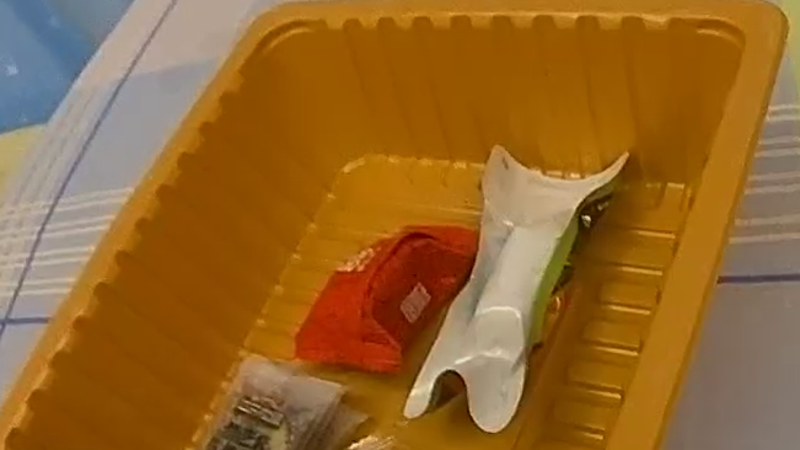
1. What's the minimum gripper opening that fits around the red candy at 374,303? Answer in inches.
Close to 1.3in.
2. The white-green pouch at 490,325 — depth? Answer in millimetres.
I'd estimate 280mm.
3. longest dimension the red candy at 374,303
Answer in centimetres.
I'd guess 5.9cm.
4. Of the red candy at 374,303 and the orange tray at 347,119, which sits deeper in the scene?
It's the orange tray.
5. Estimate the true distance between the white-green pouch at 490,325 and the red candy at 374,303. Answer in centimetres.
Approximately 4.3cm.
